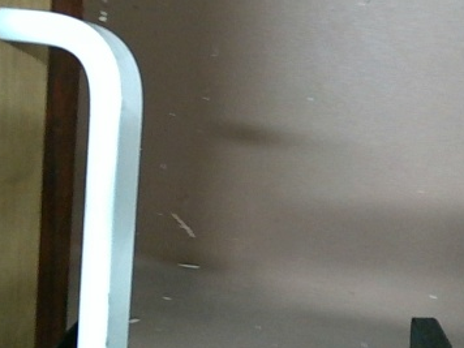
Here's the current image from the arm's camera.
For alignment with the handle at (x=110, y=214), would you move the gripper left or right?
left
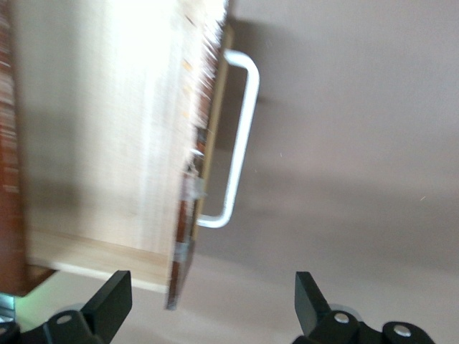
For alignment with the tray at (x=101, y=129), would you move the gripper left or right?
left
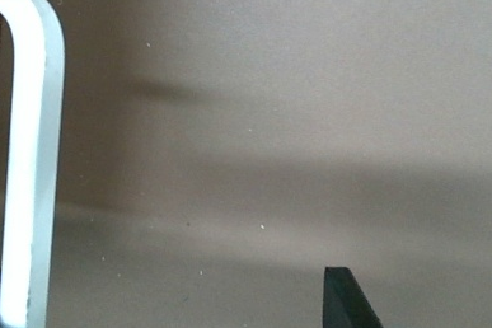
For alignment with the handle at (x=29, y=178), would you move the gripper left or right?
left
